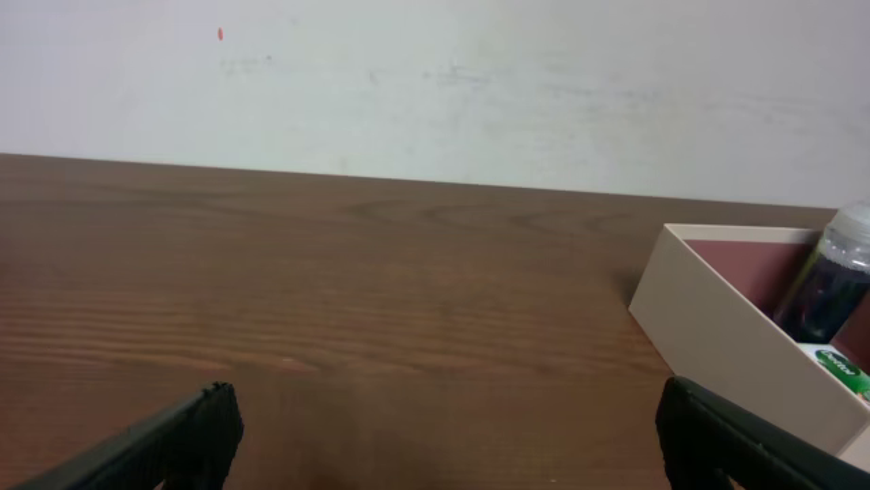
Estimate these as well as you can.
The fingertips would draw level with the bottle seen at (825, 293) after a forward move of 9 in.
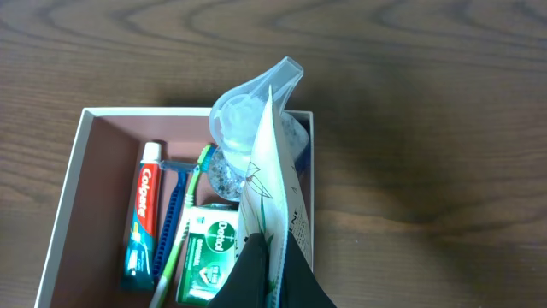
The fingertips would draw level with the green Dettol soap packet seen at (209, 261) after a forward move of 4 in.
